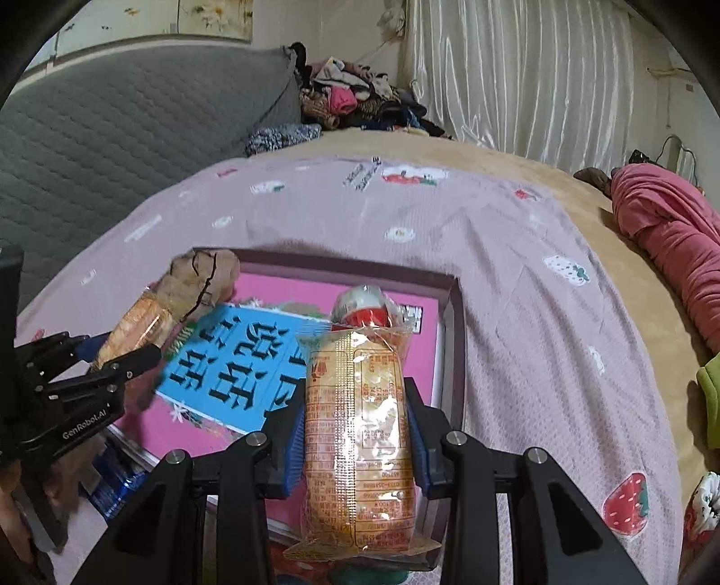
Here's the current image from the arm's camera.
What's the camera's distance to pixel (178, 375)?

195 mm

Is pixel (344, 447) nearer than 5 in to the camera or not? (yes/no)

Yes

